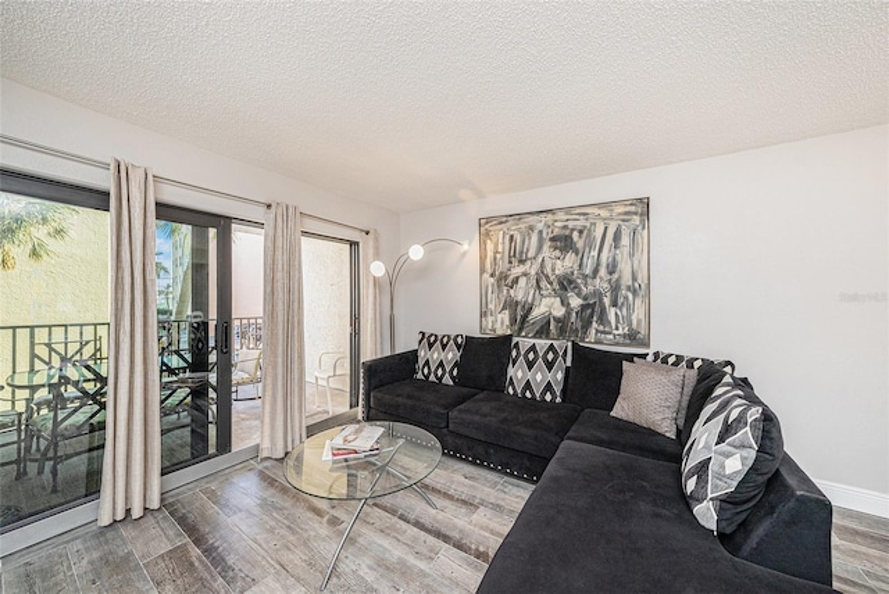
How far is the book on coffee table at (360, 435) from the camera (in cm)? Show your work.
Edges: (329, 441), (376, 446)
Real size: about 30.1 cm
Apparent size = sqrt((376 - 329)^2 + (446 - 441)^2) = 47 px
Focal length: about 330 px
Depth = focal length * real size / apparent size = 330 * 30.1 / 47 = 211.3 cm
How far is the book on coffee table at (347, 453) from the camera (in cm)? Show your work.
Edges: (323, 449), (379, 453)
Real size: about 33.1 cm
Apparent size = sqrt((379 - 323)^2 + (453 - 449)^2) = 56 px
Depth = focal length * real size / apparent size = 330 * 33.1 / 56 = 195.1 cm
